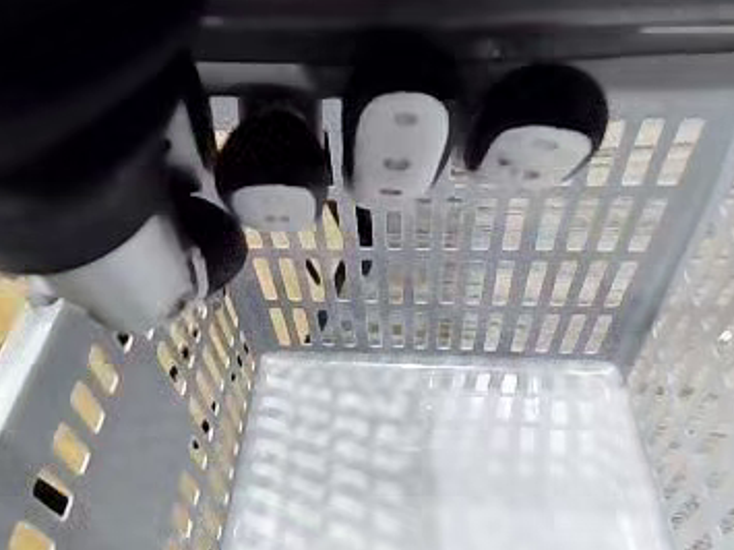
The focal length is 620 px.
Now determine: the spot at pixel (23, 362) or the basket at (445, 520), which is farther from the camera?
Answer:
basket at (445, 520)
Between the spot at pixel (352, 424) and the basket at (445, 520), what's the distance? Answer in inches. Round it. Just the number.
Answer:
3
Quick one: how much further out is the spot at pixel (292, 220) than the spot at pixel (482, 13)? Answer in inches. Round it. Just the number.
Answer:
1
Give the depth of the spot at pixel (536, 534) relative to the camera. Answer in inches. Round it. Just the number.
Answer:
13
